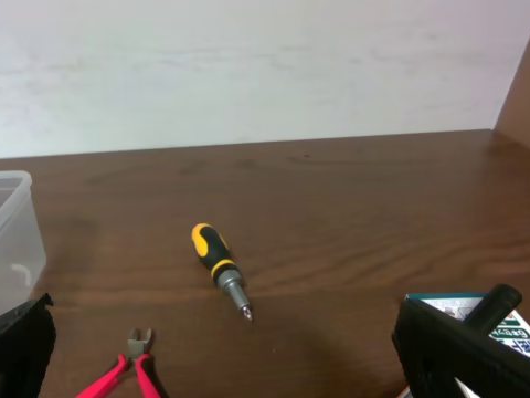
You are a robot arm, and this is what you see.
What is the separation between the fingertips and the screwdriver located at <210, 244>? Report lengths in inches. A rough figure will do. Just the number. 10
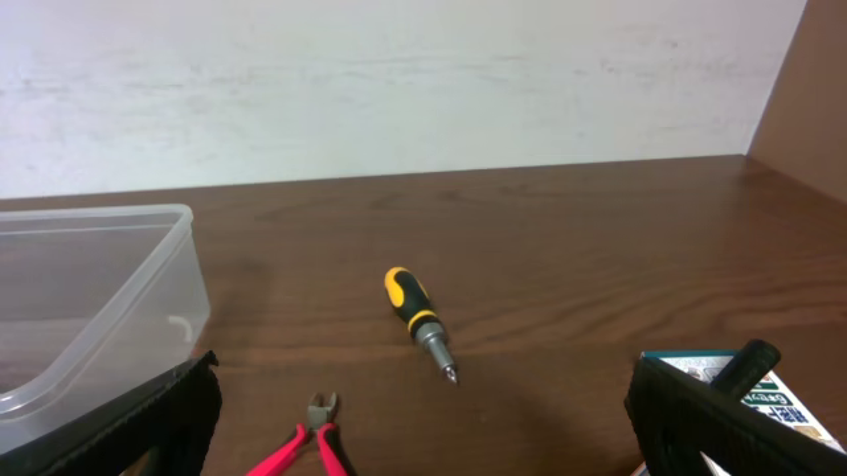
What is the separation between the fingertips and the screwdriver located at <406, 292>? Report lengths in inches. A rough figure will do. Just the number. 10
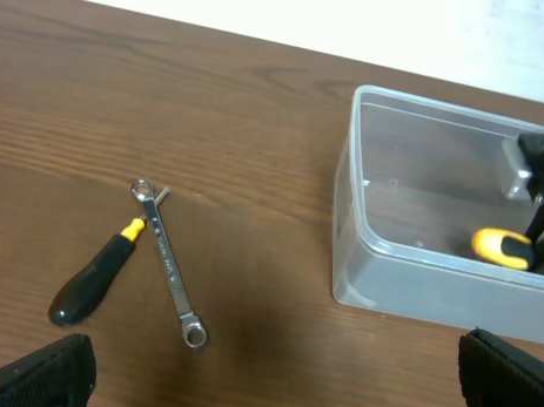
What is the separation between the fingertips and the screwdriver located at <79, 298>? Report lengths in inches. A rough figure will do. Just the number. 9
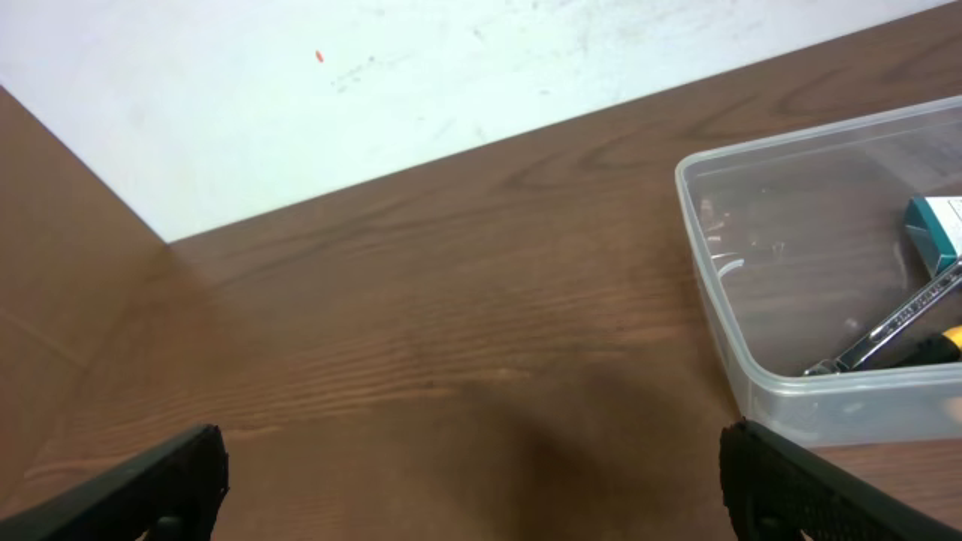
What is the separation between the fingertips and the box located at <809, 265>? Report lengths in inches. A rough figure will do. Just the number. 15
